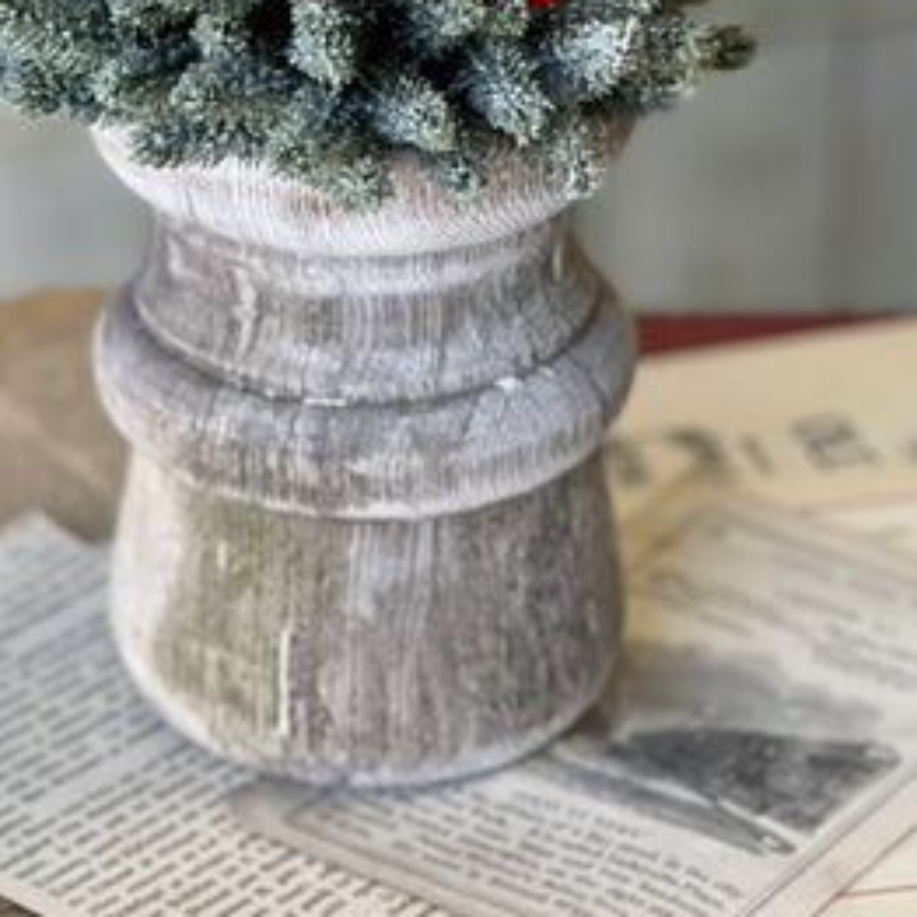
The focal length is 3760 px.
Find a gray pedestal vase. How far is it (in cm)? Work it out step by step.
Position in the image: (362, 474)
Opposite edges: (313, 194), (411, 782)
Apparent size = sqrt((411 - 313)**2 + (782 - 194)**2) = 596 px
True size ~ 13.4 cm
Distance from the camera = focal length * true size / apparent size = 3760 * 13.4 / 596 = 84.5 cm
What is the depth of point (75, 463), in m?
1.019
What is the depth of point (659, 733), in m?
0.890
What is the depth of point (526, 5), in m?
0.786
